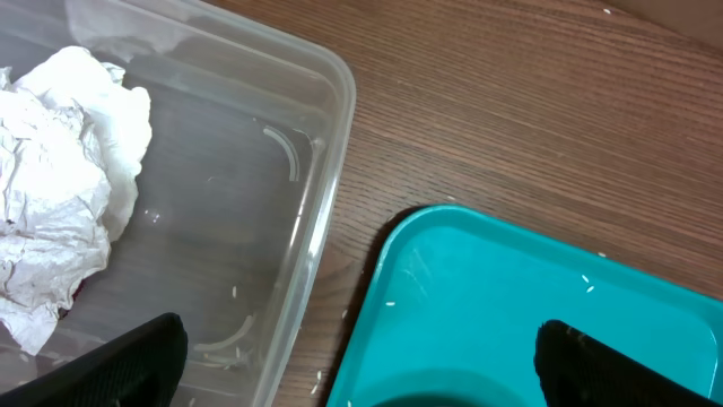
If the white tissue near column 73, row 118 were pushed to the left in the image, would it end up nearer the photo's centre?
A: yes
B: no
Answer:
B
If the camera had to face the teal tray near column 476, row 278 squarely, which way would it rotate, right or left?
A: right
B: left
Answer:
A
